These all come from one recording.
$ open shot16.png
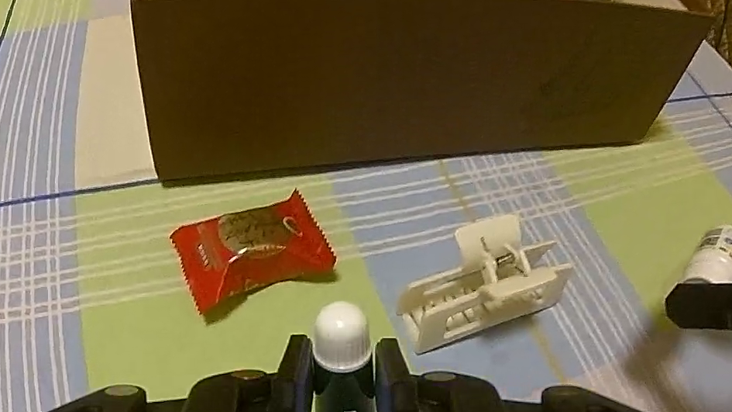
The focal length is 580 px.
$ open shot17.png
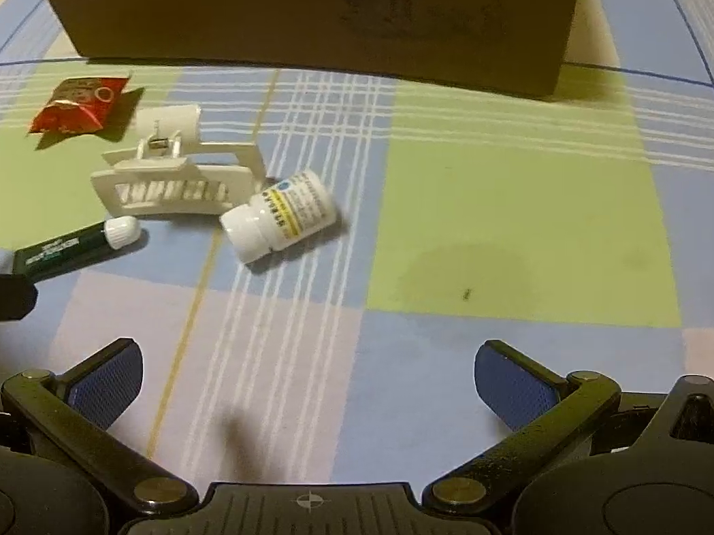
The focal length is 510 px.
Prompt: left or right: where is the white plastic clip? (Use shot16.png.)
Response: right

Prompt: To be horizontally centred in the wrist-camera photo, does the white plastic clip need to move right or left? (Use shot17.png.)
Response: right

